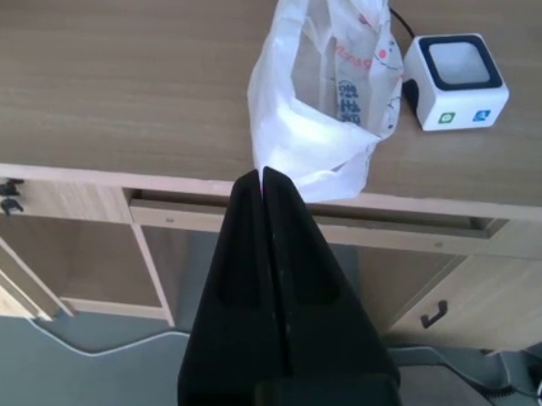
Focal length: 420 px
Estimate depth: the bag at (329,80).
[A] 215 mm
[B] 356 mm
[C] 591 mm
[D] 129 mm
Answer:
C
camera to pixel (6,93) distance pls
[A] 827 mm
[B] 205 mm
[C] 520 mm
[D] 326 mm
Answer:
C
Range to pixel (493,225)?
[A] 390 mm
[B] 601 mm
Answer:
B
From this vantage point, how far off is pixel (118,320)?
[A] 595 mm
[B] 3558 mm
[C] 1080 mm
[D] 1960 mm
Answer:
C
How long would a straight line from pixel (116,160) to pixel (438,371) be?
[A] 2101 mm
[B] 993 mm
Answer:
B
Find the distance between pixel (97,31) and the camera.
[A] 132 mm
[B] 285 mm
[C] 614 mm
[D] 61 mm
Answer:
C
Which is further off, pixel (116,160) or pixel (438,371)?
[A] pixel (116,160)
[B] pixel (438,371)
Answer:
B
Estimate the distance that separates the bag at (329,80) and pixel (97,31).
[A] 167 mm
[B] 77 mm
[C] 36 mm
[D] 362 mm
Answer:
D
